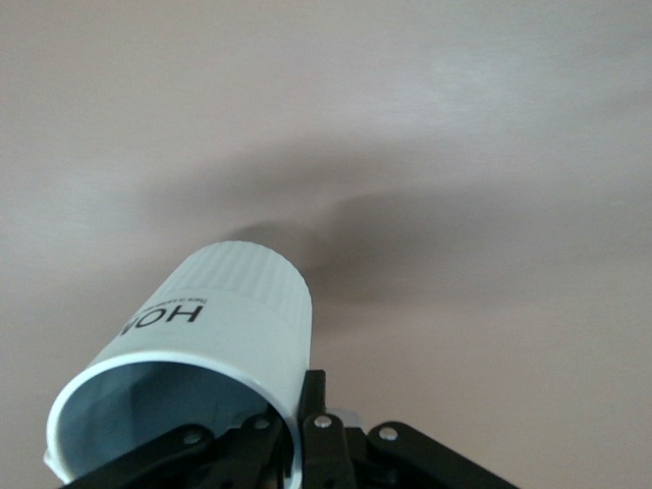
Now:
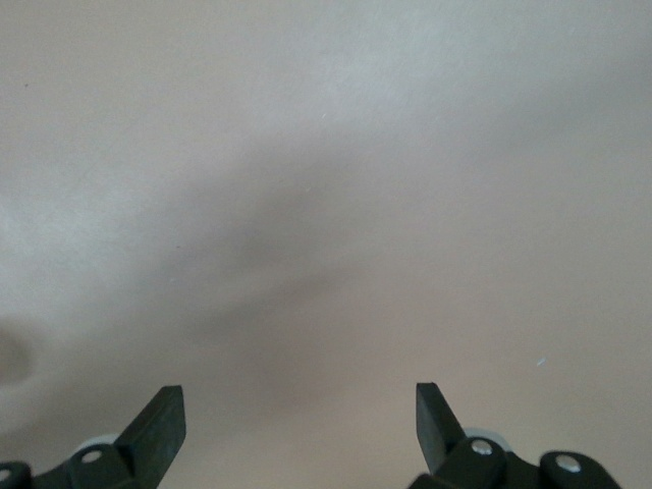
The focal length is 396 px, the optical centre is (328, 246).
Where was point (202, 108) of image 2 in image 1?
[101, 200]
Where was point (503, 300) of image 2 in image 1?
out of view
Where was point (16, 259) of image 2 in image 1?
out of view
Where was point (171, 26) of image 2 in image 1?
[72, 94]
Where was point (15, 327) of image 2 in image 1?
out of view
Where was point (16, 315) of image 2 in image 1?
out of view
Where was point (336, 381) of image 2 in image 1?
out of view
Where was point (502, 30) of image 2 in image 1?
[516, 175]
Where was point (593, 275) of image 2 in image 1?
out of view
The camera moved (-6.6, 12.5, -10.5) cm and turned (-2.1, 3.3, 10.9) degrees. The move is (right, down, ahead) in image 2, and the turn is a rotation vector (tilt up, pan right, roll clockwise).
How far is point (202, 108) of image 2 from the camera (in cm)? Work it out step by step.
In image 1: (101, 200)
Lens distortion: small
With the camera's turn undone = (101, 200) rotated by (2.1, -3.3, -10.9) degrees = (63, 231)
Parallax in x = 63 - 202 = -139 px
Pixels from centre = 63 - 328 = -265 px
Depth = (focal length * move right - pixels from centre * move ahead) / parallax = (396 * (-6.6) - (-265) * (-10.5)) / (-139) = (-2613.6 - 2782.5) / (-139) = -5396.1 / (-139) = 38.8 cm
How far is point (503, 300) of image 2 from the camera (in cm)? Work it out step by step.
In image 1: out of view, so can't triangulate
Estimated depth ~ 44.7 cm
